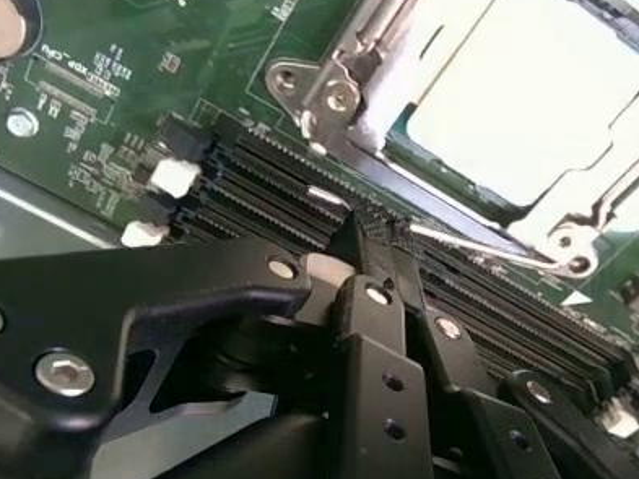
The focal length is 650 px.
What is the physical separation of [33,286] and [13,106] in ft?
0.344

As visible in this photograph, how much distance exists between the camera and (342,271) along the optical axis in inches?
5.17

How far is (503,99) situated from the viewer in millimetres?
147

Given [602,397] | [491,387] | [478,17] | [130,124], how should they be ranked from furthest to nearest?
1. [602,397]
2. [130,124]
3. [478,17]
4. [491,387]

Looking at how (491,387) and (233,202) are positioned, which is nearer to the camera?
(491,387)

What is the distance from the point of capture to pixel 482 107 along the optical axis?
0.488ft

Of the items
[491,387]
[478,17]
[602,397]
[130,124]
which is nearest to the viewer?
[491,387]

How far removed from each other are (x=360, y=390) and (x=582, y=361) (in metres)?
0.133

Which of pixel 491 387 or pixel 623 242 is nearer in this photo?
pixel 491 387

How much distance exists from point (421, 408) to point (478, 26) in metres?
0.087

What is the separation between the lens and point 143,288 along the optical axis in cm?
8.9

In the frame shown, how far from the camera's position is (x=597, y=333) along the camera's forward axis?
0.624 ft

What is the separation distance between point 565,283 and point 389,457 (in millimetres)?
123

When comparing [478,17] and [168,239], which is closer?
[478,17]

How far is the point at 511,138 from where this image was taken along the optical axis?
0.152 m

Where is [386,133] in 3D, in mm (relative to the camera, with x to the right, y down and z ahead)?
(16, -25, 157)

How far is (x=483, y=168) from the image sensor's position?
0.156m

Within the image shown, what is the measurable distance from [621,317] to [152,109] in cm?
14.4

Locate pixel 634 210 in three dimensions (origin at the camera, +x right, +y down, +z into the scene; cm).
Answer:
(8.2, -0.8, 16.7)

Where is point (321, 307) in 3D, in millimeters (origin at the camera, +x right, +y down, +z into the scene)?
(0, 12, 117)

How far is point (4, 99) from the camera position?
166 mm

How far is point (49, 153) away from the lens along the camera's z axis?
0.567 feet

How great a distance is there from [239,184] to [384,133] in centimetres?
4.0
